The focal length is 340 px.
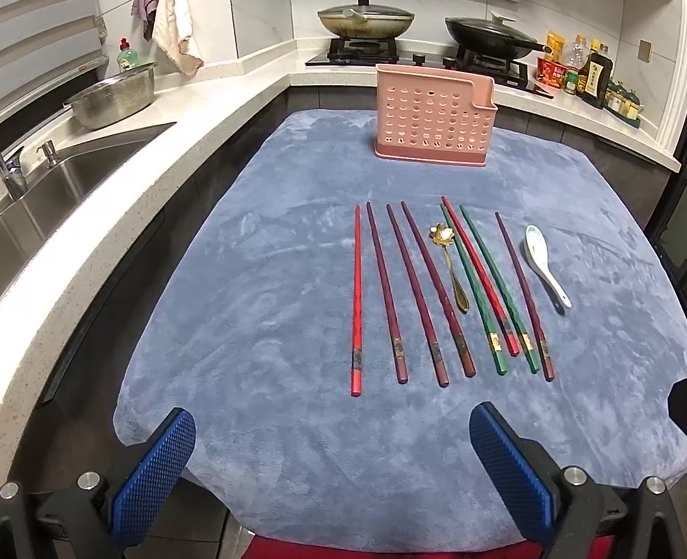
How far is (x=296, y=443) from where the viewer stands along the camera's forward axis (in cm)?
22.6

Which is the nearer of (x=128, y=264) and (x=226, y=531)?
(x=128, y=264)

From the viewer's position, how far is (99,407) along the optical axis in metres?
0.29

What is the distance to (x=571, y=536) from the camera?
0.04 metres

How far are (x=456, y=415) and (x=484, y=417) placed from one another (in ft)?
0.52

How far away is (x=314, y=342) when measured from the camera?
285 millimetres

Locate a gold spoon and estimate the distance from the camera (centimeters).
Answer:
(450, 265), 34.5 centimeters

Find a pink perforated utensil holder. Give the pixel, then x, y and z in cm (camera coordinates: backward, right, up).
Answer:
(431,117), at (-44.7, 13.2, 24.1)

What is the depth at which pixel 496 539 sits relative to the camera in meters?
0.17

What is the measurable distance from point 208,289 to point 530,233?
0.37 m

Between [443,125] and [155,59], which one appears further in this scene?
[155,59]

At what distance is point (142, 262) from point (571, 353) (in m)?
0.49

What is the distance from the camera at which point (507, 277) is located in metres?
0.34

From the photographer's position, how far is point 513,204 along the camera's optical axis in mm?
430

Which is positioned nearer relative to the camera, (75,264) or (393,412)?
(393,412)

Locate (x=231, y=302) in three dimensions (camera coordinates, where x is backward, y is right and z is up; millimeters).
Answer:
(-315, -110, -22)

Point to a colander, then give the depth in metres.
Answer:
(113, 98), 0.578 metres

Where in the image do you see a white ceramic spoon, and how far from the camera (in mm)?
(543,265), 335 mm

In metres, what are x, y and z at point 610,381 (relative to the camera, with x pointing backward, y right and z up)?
(-0.242, 0.266, -0.092)

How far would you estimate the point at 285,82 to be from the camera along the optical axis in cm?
76.4

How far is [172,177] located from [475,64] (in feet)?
3.40

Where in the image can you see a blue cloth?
(273, 336)
